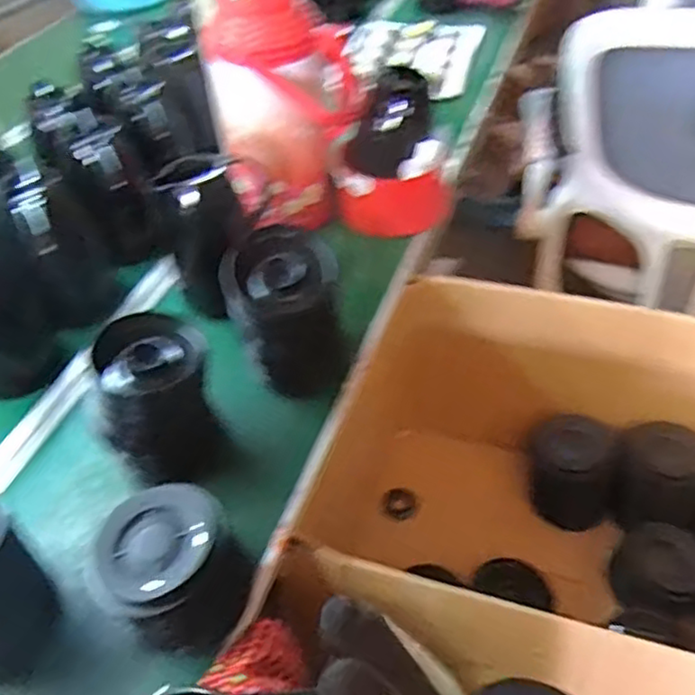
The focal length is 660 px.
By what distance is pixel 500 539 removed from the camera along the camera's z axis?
112.7cm

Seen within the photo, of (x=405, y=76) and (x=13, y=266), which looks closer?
(x=13, y=266)

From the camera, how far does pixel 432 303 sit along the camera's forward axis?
44.01 inches

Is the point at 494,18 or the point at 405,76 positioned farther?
the point at 494,18

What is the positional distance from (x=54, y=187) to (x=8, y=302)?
171mm

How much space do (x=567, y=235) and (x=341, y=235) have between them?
0.460 metres

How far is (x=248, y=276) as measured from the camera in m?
0.788

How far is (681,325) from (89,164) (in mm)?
907

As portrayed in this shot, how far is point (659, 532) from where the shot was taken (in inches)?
40.51

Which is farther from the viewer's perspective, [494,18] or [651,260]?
[494,18]

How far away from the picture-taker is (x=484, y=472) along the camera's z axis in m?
1.155

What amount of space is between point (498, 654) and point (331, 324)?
1.335 feet

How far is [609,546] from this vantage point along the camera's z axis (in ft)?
3.493

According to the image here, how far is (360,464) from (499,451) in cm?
24.2

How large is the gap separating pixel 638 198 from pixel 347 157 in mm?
536

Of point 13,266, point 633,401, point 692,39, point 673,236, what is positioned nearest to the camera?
point 13,266

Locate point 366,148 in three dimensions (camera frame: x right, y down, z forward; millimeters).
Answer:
(30, -312, 1040)

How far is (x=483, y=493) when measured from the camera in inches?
45.23

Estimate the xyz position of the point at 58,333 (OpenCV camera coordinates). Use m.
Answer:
(-0.414, -0.020, 0.937)

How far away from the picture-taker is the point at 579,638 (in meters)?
0.649

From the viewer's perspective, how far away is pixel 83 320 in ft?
3.192

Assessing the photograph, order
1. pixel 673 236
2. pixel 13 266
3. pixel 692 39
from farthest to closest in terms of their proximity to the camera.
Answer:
pixel 673 236 → pixel 692 39 → pixel 13 266

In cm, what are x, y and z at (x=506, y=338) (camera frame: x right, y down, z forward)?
(26.8, -1.6, 112.9)
